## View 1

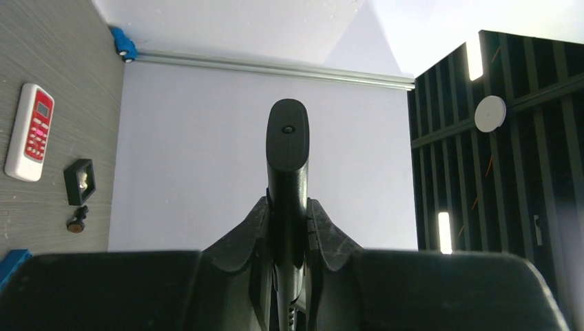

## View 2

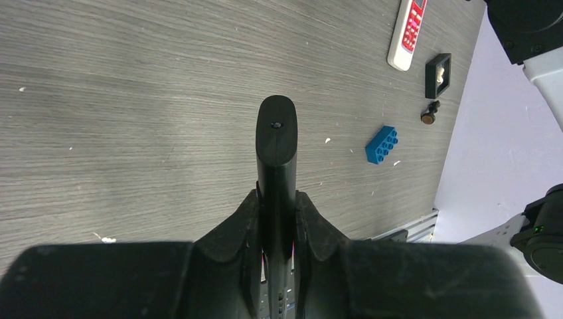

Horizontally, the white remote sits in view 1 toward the left.
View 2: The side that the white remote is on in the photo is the right.
